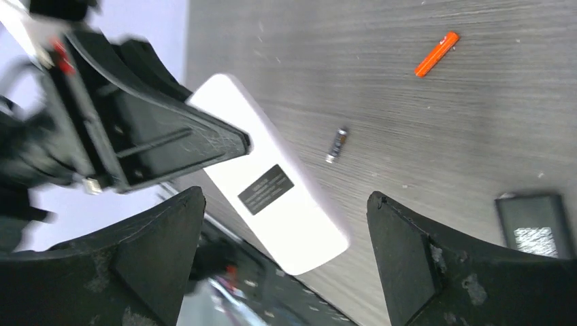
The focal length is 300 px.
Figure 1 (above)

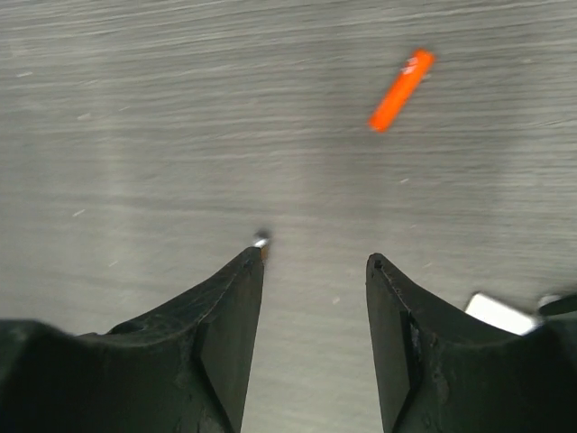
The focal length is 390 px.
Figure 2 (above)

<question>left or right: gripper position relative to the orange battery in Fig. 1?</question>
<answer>left</answer>
